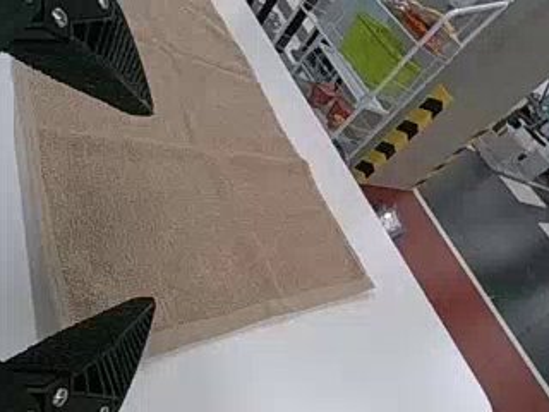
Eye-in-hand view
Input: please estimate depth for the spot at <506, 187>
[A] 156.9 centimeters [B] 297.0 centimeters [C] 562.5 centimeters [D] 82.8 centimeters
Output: C
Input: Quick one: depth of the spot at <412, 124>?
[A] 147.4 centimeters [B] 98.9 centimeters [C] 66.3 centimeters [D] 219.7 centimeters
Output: D
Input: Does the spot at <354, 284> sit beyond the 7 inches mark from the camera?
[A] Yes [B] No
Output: A
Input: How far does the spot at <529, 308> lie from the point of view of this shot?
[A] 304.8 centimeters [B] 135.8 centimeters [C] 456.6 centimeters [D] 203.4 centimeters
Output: A
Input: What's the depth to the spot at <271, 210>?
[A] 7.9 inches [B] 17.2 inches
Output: B
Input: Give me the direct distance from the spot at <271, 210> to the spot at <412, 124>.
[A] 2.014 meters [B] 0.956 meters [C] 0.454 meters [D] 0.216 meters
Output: A
